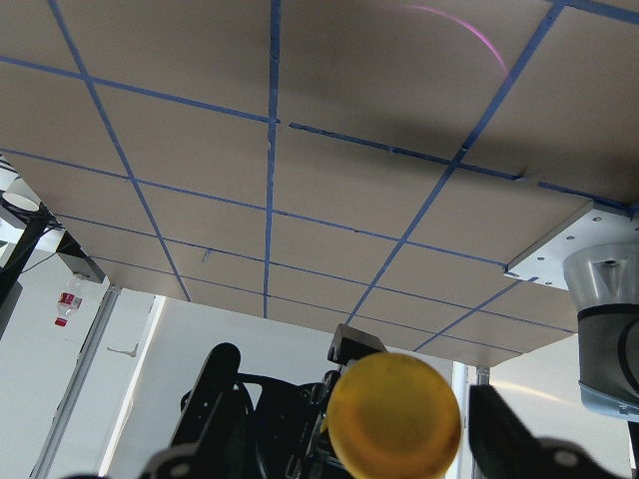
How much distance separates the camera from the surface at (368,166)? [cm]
The depth is 63.6 centimeters.
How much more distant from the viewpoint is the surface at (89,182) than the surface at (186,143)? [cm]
About 14.8 centimeters.
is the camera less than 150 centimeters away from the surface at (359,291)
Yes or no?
yes
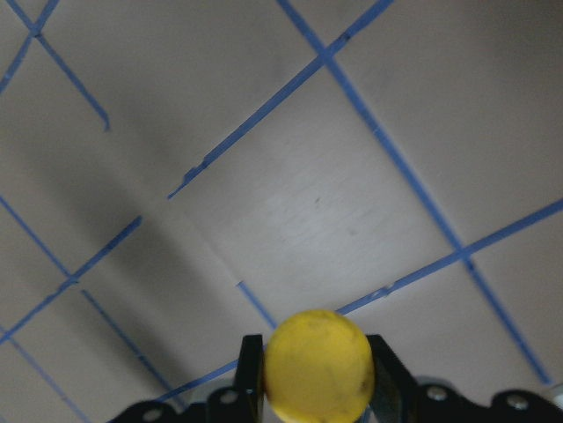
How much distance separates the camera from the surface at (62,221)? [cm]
The depth is 57.1 centimeters.
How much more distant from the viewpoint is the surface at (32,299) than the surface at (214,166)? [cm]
About 19.4 centimeters.
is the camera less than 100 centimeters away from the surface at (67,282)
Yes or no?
yes
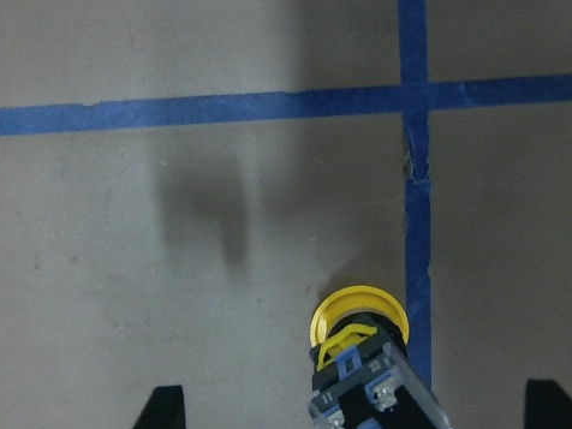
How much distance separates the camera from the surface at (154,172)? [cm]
The depth is 21.4 centimeters.
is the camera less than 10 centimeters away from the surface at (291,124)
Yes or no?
no
